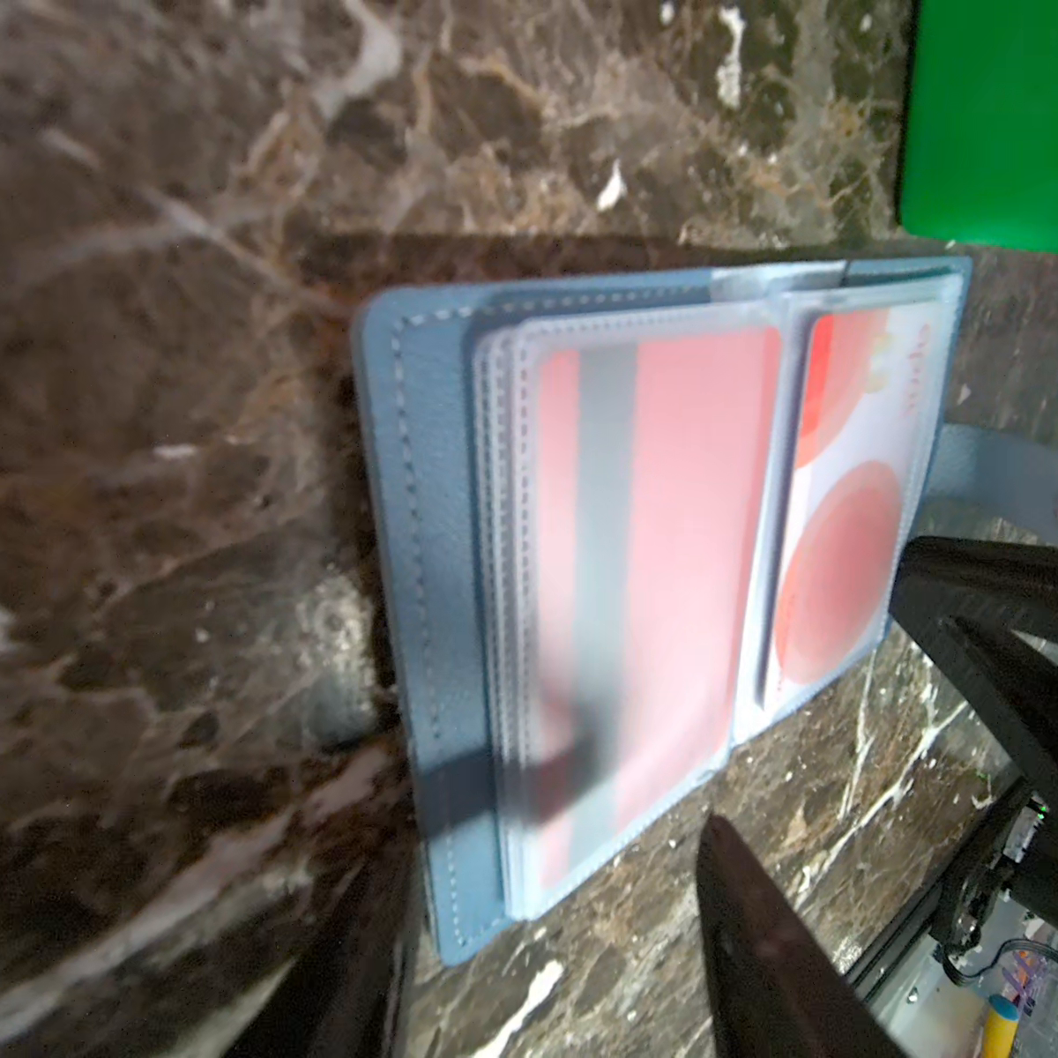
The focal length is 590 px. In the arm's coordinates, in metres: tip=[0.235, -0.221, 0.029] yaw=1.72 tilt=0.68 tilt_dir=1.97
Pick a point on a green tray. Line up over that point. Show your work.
Green tray: at (1032, 75)
Where the gripper would land: (540, 832)
Gap right in the image ≈ 0.092 m
Gap up in the image ≈ 0.112 m
Image right, in the arm's axes = (cos(yaw), sin(yaw)) = (cos(1.72), sin(1.72)) = (-0.149, 0.989)
Image up, in the arm's axes = (-sin(yaw), cos(yaw)) = (-0.989, -0.149)
Move = gap right × image right + gap up × image up = 0.092 × (-0.149, 0.989) + 0.112 × (-0.989, -0.149) = (-0.124, 0.074) m
New position = tip + move = (0.235, -0.221) + (-0.124, 0.074) = (0.111, -0.147) m
Length of the move = √((-0.124)² + 0.074²) = 0.144 m
Already lined up (within 0.02 m)? 0.144 ≥ 0.02, so no
